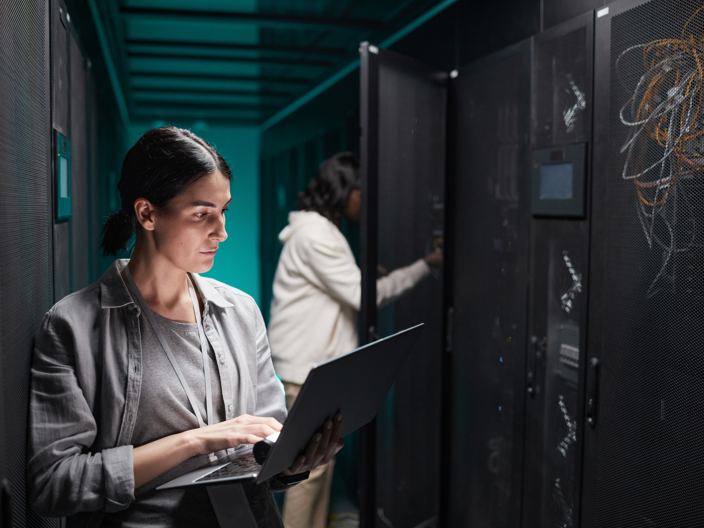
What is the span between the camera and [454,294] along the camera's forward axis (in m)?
2.41

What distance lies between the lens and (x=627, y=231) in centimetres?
153

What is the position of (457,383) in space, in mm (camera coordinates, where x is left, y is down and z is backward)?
(-455, 513, -2422)

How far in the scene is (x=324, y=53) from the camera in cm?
346

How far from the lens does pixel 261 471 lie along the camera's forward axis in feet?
3.02

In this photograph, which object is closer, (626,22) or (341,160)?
(626,22)

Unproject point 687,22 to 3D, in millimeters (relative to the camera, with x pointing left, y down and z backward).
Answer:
(-790, -568, -1326)

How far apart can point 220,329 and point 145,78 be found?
380cm

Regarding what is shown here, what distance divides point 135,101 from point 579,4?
15.4 ft

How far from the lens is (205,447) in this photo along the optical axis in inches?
40.8

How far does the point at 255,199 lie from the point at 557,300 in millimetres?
5489

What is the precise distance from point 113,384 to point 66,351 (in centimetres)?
11

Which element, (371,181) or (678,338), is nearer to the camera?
(678,338)

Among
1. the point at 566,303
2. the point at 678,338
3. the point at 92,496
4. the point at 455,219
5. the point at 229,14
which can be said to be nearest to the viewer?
the point at 92,496

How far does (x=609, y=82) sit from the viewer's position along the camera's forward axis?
1.58m

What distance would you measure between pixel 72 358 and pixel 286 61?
10.1ft

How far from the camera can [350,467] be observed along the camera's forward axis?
128 inches

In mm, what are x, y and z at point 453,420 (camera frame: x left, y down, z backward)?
(-446, 686, -2467)

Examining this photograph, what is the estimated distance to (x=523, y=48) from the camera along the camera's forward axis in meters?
1.96

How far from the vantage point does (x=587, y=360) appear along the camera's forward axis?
5.55ft

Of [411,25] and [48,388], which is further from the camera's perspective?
[411,25]

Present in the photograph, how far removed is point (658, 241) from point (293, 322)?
151 centimetres

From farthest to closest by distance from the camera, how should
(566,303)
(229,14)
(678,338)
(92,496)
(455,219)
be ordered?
1. (229,14)
2. (455,219)
3. (566,303)
4. (678,338)
5. (92,496)
